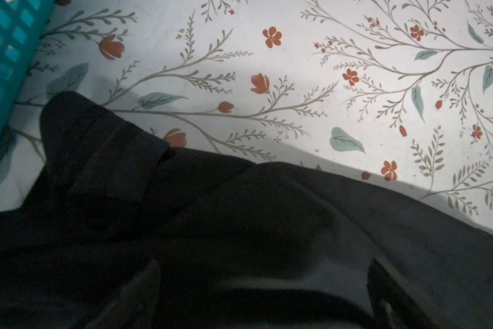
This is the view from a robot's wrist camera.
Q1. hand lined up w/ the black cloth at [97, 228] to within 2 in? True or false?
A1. False

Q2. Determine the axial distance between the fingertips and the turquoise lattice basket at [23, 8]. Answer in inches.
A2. Approx. 3.0 in

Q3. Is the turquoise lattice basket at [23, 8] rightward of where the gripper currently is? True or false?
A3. False

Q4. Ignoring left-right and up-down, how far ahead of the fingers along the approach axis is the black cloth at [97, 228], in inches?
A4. Approx. 1.0 in

